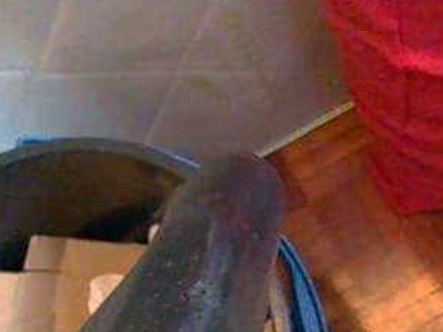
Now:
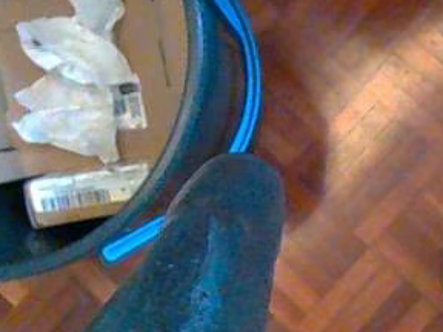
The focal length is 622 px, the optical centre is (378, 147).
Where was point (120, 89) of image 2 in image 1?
out of view
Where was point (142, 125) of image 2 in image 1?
out of view
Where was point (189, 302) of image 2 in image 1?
on the gripper
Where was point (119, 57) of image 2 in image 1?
out of view
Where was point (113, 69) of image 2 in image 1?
out of view
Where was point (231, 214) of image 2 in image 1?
on the gripper
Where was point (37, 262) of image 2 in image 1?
out of view
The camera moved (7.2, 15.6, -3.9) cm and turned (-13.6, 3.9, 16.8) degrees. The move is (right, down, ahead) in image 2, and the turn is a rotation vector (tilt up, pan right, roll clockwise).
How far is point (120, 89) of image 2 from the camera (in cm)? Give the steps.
Match in image 1: out of view, so can't triangulate
Depth by eye: about 54.5 cm
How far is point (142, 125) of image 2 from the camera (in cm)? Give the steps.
Match in image 1: out of view, so can't triangulate
Depth by eye: about 56.0 cm
